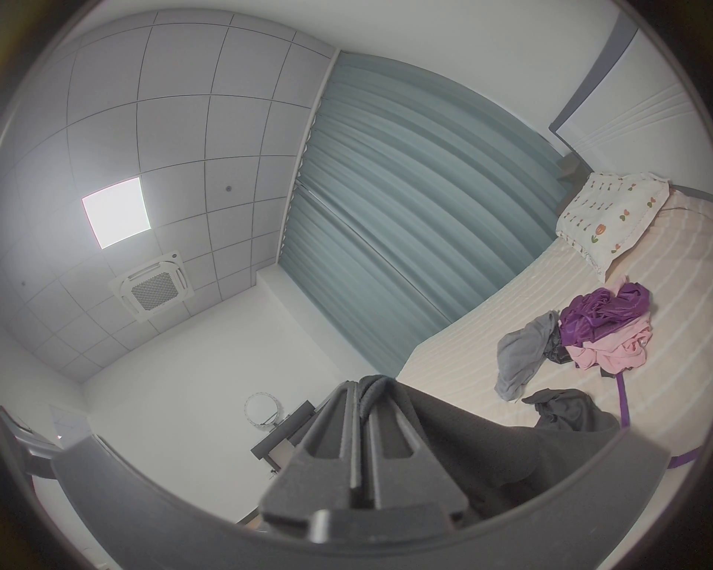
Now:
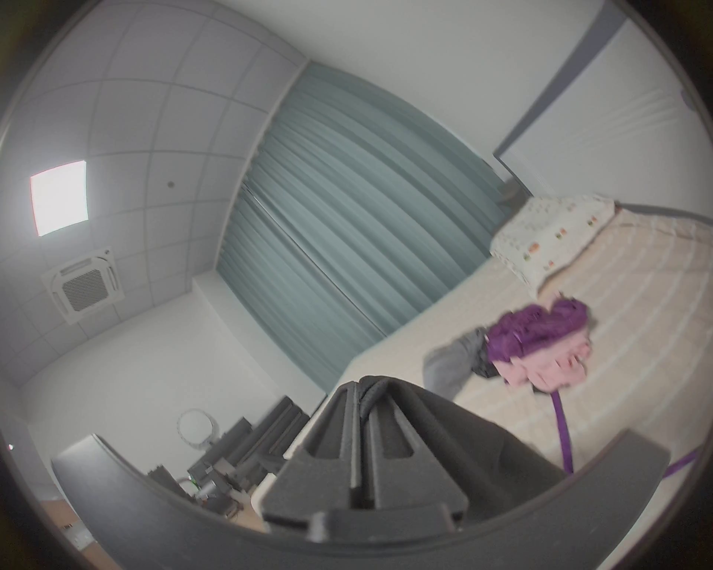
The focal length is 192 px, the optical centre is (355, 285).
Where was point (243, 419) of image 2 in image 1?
[307, 402]
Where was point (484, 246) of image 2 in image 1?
[548, 227]
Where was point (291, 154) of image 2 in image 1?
[341, 146]
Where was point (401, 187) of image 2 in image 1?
[459, 169]
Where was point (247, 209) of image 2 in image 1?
[304, 204]
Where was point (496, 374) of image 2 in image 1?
[568, 358]
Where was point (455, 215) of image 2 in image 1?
[517, 194]
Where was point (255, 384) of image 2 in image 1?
[318, 368]
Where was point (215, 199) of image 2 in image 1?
[272, 198]
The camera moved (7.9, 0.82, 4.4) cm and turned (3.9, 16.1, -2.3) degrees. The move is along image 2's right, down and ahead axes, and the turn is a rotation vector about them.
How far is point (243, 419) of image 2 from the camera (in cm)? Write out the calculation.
Match in image 1: (307, 402)
Lens distortion: too large to triangulate
Depth by eye ≈ 188.8 cm
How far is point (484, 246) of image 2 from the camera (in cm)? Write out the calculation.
Match in image 1: (548, 227)
Lens distortion: too large to triangulate
Depth by eye ≈ 132.6 cm
